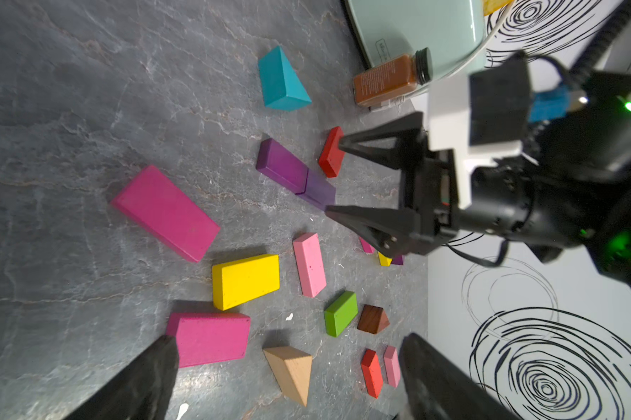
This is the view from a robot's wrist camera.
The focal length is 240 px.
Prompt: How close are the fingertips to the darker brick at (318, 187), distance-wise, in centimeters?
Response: I estimate 19.6 centimeters.

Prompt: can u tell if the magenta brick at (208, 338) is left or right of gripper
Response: My answer: left.

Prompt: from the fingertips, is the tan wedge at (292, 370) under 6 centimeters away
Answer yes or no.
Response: no

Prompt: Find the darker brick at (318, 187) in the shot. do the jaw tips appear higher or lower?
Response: In the shot, the jaw tips appear lower than the darker brick at (318, 187).

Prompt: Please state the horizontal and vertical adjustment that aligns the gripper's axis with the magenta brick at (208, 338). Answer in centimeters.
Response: Shift 5.4 centimeters to the left and 6.1 centimeters down.

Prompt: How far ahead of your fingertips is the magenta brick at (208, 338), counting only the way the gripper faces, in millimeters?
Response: 47 millimeters ahead.

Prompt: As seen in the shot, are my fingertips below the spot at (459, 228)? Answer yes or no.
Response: Yes.

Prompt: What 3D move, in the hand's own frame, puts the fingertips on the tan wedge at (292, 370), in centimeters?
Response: Using the gripper's own axes, the move from the fingertips to the tan wedge at (292, 370) is 0.5 centimeters to the right, 12.0 centimeters down and 6.2 centimeters forward.

